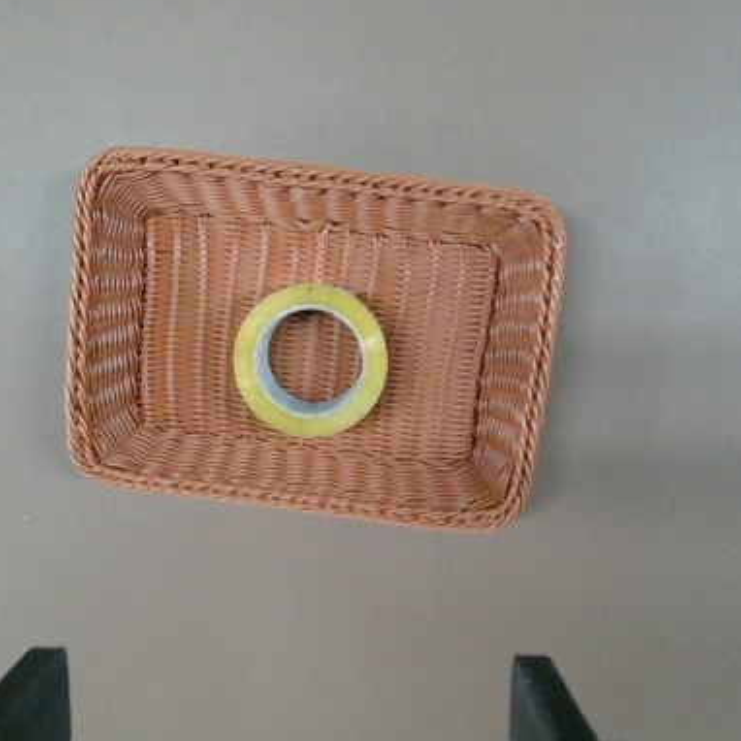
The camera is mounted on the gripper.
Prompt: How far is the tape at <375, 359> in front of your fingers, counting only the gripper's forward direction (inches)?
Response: 15.2in

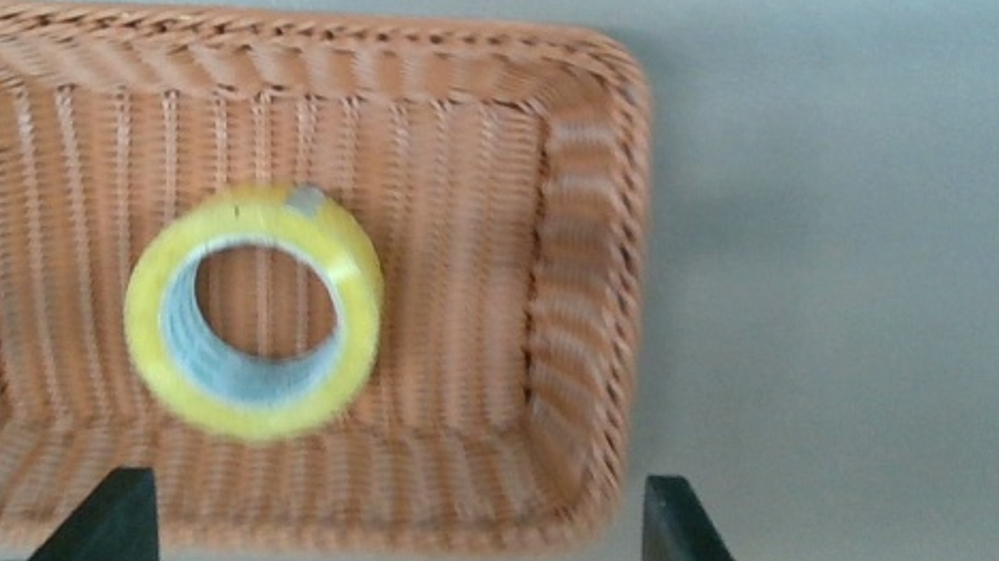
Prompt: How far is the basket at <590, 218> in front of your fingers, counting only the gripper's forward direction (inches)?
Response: 8.6in

